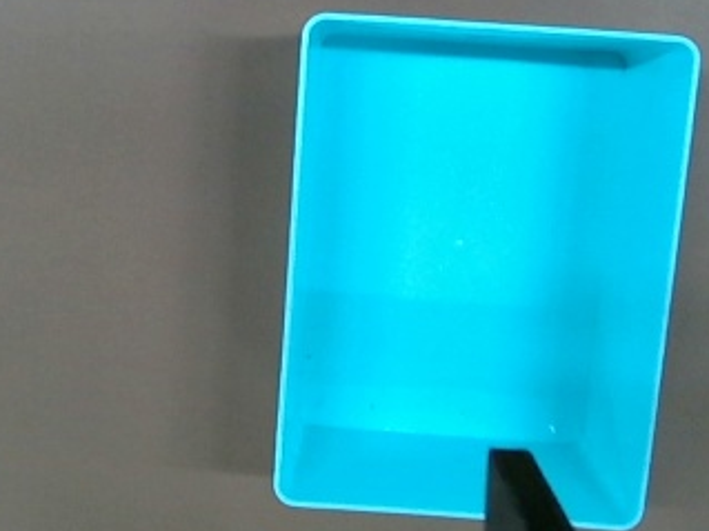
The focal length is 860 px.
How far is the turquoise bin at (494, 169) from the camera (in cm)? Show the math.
True size ≈ 26.1 cm
Opposite edges: (289, 256), (672, 284)
Apparent size = √((672 - 289)² + (284 - 256)²) = 384 px
Distance = focal length × true size / apparent size = 860 × 26.1 / 384 = 58.5 cm
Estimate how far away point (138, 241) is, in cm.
64.3
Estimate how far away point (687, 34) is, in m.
0.61
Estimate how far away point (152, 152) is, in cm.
63.5
